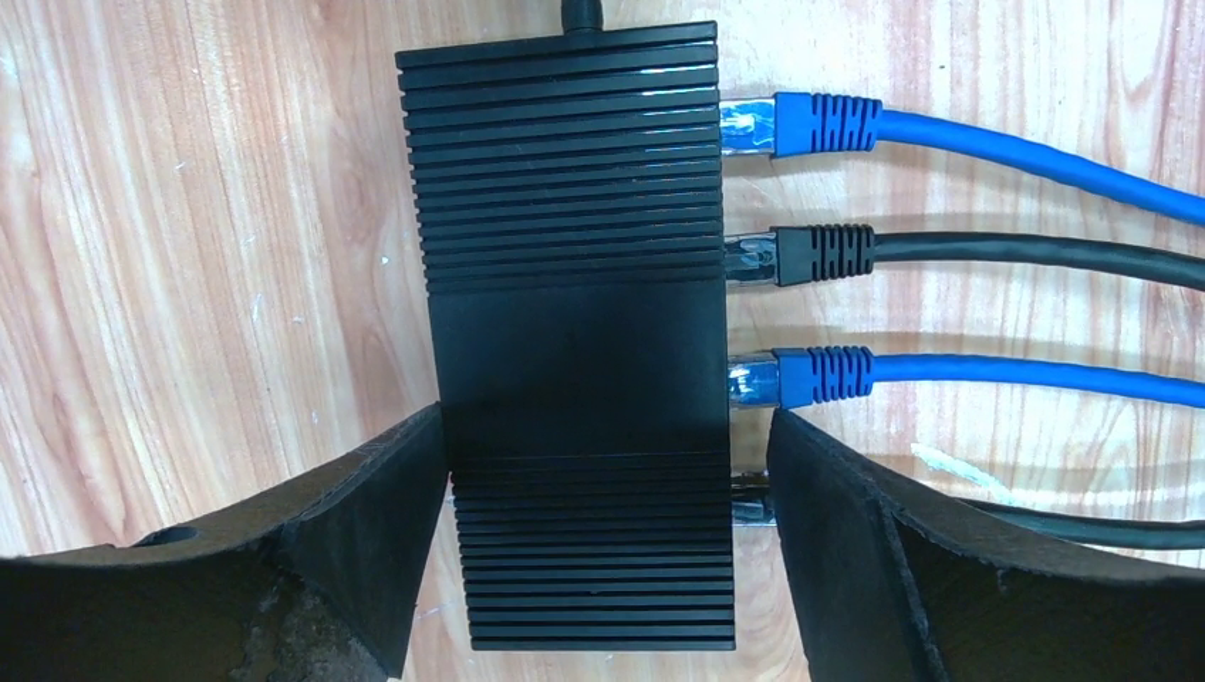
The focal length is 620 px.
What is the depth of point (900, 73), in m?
0.141
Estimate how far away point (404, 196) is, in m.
0.157
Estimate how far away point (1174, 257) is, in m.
0.134
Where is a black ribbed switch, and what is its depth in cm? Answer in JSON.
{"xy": [563, 124], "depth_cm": 12.4}
